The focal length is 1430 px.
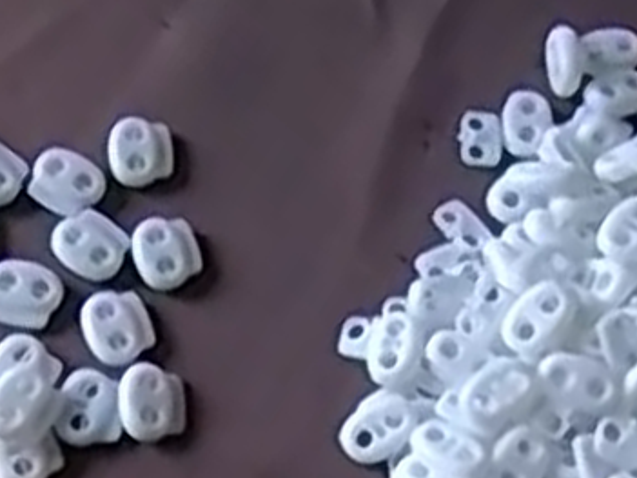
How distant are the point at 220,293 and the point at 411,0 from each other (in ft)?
0.39

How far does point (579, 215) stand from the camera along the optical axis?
1.392 feet

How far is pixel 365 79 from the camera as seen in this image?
456mm

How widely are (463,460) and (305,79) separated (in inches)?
5.33

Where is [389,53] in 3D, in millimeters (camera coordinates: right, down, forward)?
(22, -59, 461)

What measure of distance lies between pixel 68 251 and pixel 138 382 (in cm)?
4.6

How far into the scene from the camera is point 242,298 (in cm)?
42.0

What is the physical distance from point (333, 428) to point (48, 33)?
0.16 meters

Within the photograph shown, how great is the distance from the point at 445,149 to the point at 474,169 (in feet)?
0.04

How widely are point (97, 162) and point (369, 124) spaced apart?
0.09 metres

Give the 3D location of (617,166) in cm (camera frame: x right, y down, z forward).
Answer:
(8.7, -2.1, 43.2)

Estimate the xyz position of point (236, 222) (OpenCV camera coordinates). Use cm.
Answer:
(-2.5, -0.5, 43.1)

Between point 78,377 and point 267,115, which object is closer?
point 78,377

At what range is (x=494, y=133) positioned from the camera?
44.8 centimetres

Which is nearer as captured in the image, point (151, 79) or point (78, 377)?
point (78, 377)

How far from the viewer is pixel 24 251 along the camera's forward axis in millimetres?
417

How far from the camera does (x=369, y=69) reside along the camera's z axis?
457 millimetres

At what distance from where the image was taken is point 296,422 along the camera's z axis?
40.3cm

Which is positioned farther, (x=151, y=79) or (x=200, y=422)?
(x=151, y=79)

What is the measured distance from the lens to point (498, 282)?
412 mm

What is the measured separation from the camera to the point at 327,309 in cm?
41.9
